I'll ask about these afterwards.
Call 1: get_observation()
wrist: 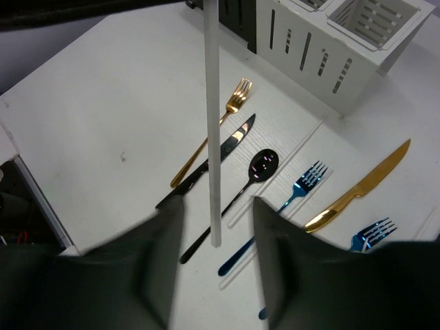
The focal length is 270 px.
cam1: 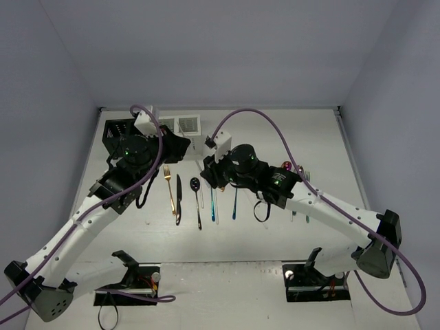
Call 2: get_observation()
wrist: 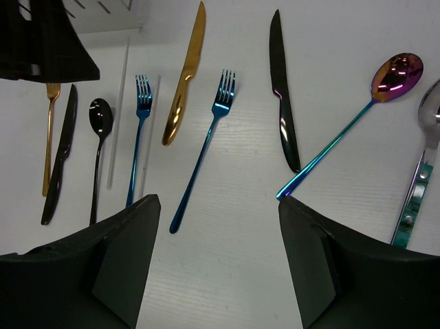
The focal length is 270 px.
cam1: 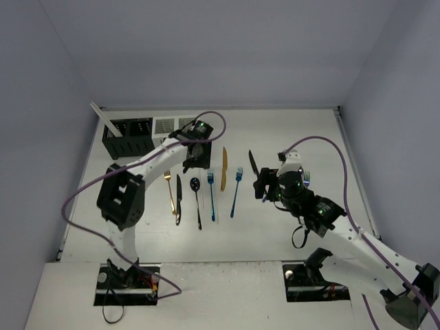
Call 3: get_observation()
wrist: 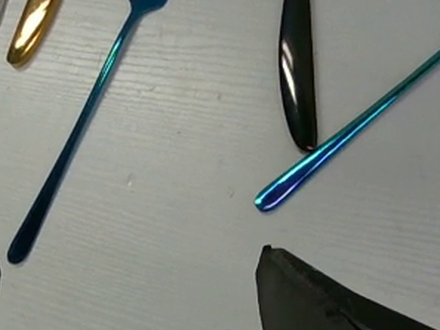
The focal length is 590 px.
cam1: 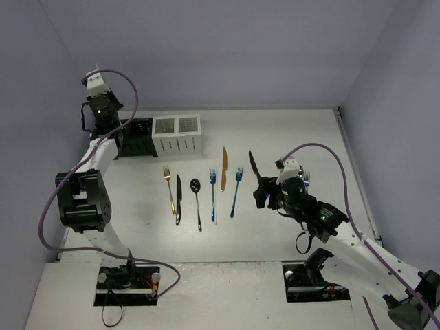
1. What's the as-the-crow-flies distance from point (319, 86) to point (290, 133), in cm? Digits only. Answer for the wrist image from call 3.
2.8
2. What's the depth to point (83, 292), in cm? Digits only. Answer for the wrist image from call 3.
29.8
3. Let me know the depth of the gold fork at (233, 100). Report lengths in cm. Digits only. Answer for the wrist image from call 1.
44.9
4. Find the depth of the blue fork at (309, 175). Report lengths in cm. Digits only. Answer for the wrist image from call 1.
39.3
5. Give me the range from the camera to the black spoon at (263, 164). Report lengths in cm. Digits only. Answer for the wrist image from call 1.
39.1
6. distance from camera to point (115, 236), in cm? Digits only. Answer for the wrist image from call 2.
8.9
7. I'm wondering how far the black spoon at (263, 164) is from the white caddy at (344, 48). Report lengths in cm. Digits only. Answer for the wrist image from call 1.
17.8
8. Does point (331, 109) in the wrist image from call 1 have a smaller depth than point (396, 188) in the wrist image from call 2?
No.
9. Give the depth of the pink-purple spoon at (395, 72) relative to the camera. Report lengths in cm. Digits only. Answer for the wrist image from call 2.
27.7
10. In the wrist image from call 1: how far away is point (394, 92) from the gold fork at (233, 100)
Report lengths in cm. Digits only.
25.3
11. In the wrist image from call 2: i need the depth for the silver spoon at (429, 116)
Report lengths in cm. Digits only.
26.9
